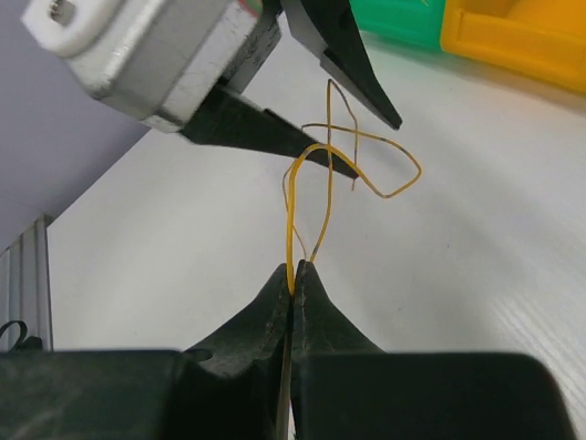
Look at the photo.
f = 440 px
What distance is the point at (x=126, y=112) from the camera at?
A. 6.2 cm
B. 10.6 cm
B

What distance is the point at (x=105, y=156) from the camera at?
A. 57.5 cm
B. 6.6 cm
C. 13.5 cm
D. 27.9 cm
A

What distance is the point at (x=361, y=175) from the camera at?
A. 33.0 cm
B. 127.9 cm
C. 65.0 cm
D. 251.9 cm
A

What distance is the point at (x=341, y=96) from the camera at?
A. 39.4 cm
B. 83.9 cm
A

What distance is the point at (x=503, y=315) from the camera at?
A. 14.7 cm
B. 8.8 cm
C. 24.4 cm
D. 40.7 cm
C

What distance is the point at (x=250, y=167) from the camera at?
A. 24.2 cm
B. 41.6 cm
B

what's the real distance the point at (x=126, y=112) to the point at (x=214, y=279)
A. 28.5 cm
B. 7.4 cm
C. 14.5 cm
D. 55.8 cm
A

